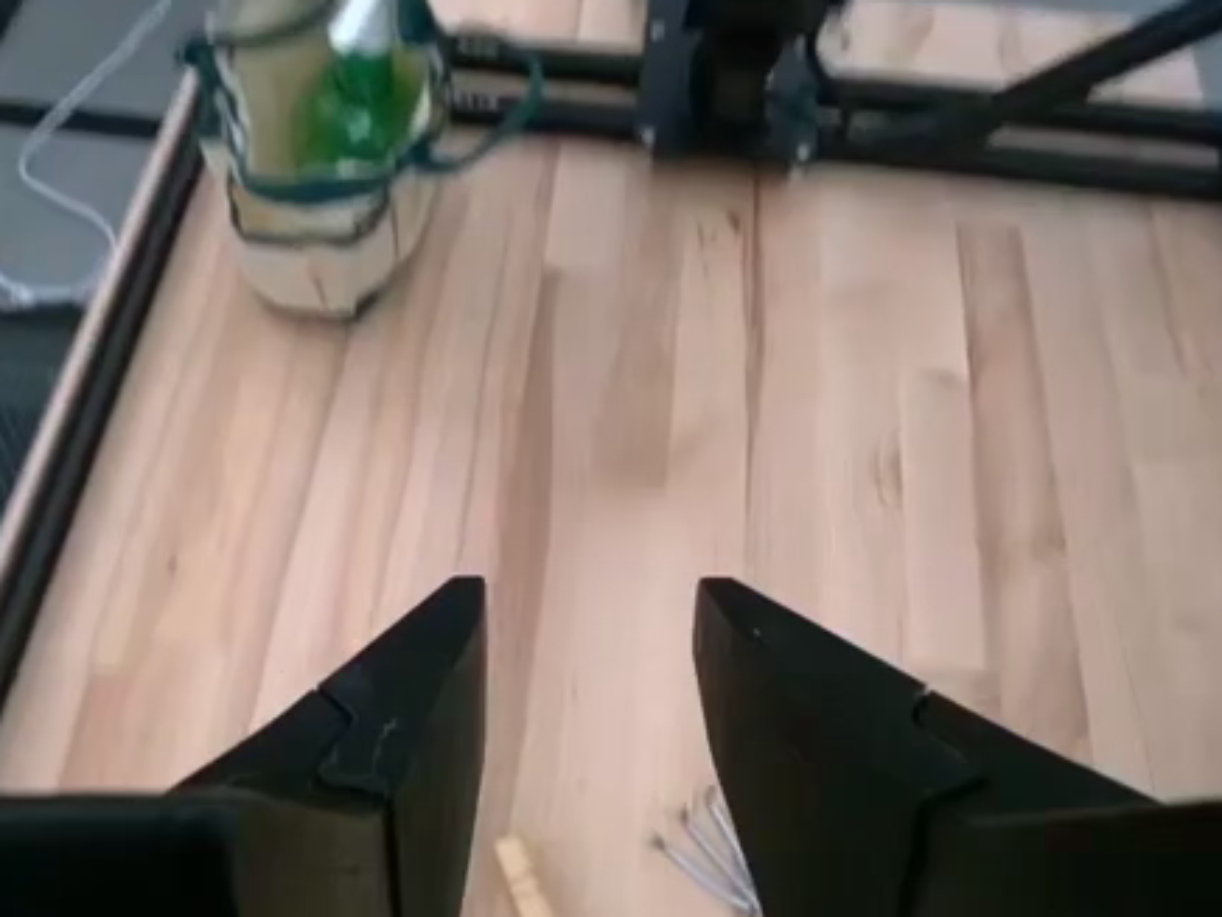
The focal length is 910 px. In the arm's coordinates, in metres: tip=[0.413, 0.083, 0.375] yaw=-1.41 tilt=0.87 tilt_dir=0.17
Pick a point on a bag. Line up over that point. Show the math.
Bag: pixel (329, 225)
Where the gripper would land: (551, 896)
Error right in the picture ≈ -0.114 m
Error up in the picture ≈ 0.312 m
Picture right, in the arm's axes = (cos(yaw), sin(yaw)) = (cos(-1.41), sin(-1.41)) = (0.160, -0.987)
Picture up, in the arm's axes = (-sin(yaw), cos(yaw)) = (0.987, 0.160)
Move = error right * picture right + error up * picture up = -0.114 * (0.160, -0.987) + 0.312 * (0.987, 0.160) = (0.290, 0.162) m
Goal = tip + move = (0.413, 0.083) + (0.290, 0.162) = (0.703, 0.245) m
Length of the move = sqrt(0.290^2 + 0.162^2) = 0.332 m
Lined up already (within 0.02 m)? 0.332 >= 0.02, so no
